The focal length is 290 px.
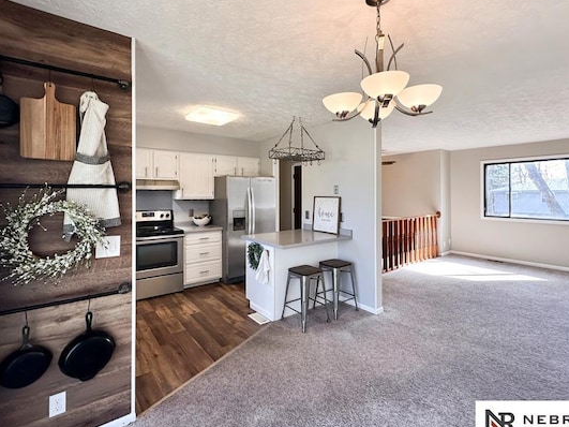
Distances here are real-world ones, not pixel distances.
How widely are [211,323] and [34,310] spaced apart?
6.36 ft

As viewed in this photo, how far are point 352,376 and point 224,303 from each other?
6.91 ft

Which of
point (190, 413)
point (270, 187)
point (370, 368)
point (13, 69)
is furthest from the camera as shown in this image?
point (270, 187)

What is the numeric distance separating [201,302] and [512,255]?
613 centimetres

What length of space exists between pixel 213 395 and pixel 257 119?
309 centimetres

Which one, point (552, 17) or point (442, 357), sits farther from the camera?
point (442, 357)

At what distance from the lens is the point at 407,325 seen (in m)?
3.20

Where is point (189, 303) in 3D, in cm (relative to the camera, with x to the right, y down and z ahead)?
(-127, 119, 395)

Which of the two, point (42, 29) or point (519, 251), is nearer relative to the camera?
point (42, 29)

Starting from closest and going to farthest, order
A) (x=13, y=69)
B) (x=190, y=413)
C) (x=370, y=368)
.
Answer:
1. (x=13, y=69)
2. (x=190, y=413)
3. (x=370, y=368)

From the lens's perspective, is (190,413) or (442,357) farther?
(442,357)

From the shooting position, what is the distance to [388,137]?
524 cm

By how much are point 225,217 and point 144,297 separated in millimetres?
1603

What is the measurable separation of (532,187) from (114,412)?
7.29 meters

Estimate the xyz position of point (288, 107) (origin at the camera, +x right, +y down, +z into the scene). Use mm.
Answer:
(53, -1203, 3343)

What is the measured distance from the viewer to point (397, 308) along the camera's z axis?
368cm

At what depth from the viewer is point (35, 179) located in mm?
1632

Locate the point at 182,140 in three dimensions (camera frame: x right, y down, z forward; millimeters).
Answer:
(-1603, -1160, 4674)

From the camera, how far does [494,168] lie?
6151 millimetres

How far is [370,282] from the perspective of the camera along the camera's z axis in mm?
3562

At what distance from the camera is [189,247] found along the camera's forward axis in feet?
14.6

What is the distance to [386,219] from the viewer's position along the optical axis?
5647mm

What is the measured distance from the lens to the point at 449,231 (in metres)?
6.87
